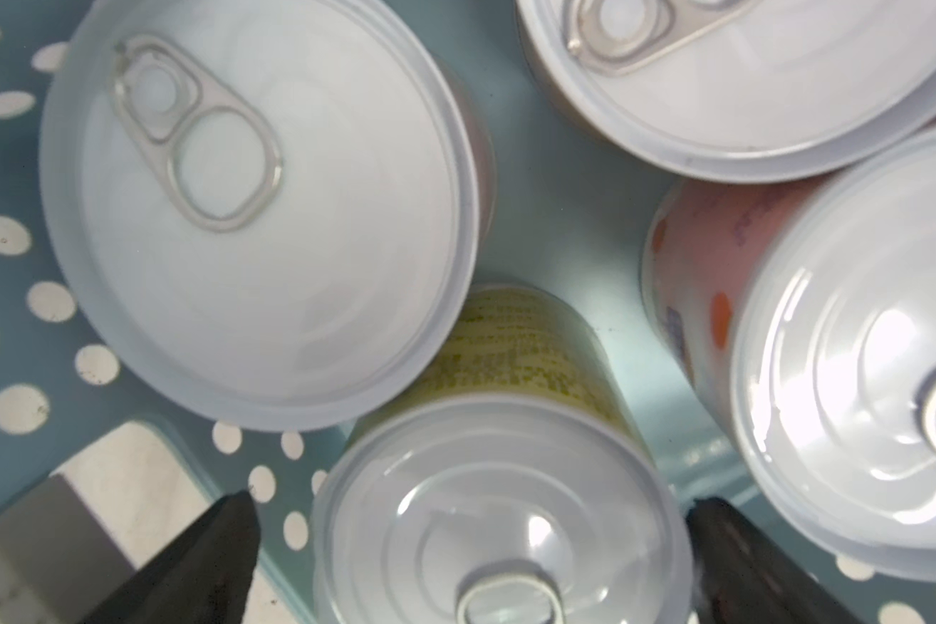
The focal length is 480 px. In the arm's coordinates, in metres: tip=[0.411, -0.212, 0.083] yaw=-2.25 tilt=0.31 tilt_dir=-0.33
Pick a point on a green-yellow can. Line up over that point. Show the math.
Green-yellow can: at (501, 543)
Where the gripper would land: (476, 524)
Error right in the image: about 0.005 m
Error up in the image: about -0.003 m
Image right, in the arm's axes = (cos(yaw), sin(yaw)) = (cos(-2.25), sin(-2.25)) = (-0.628, -0.778)
Image up, in the arm's axes = (-sin(yaw), cos(yaw)) = (0.778, -0.628)
Move = error right * image right + error up * image up = 0.005 * (-0.628, -0.778) + (-0.003) * (0.778, -0.628) = (-0.005, -0.002) m
Target = tip + move = (0.411, -0.212) + (-0.005, -0.002) = (0.406, -0.214) m
Length of the move = sqrt((-0.005)^2 + (-0.002)^2) = 0.005 m
Lined up to begin with (within 0.02 m)? 0.005 < 0.02, so yes
